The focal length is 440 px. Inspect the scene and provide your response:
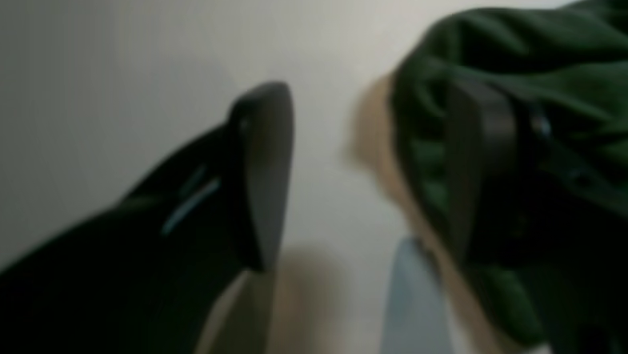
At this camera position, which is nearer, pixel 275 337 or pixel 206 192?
pixel 206 192

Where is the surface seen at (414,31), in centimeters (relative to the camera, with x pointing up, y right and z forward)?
(5.6, 3.9, 16.0)

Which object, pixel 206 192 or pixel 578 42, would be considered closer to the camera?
pixel 206 192

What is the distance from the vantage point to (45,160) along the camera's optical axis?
6.36 inches

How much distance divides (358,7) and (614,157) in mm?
106

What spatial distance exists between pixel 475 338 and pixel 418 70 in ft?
0.281

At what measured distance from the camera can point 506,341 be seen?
0.413ft

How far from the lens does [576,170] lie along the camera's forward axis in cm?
7.1

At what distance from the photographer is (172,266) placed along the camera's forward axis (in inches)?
2.88

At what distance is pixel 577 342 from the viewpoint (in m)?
0.069

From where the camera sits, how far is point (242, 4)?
172 mm

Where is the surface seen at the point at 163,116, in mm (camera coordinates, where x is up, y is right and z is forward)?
(21, -51, 162)

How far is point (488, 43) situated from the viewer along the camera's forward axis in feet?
0.452

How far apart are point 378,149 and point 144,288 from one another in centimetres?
9.6

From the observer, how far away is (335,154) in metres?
0.150

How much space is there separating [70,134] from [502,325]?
0.510 ft

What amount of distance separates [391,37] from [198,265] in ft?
0.380

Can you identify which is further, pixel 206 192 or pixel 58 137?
pixel 58 137

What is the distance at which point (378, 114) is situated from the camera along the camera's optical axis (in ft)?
0.498

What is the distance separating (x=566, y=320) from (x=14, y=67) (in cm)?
19.4

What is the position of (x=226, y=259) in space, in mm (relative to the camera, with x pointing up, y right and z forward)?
(-16, -17, 91)

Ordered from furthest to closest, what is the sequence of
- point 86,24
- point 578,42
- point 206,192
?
point 86,24
point 578,42
point 206,192

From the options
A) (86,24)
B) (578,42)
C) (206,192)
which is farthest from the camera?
(86,24)
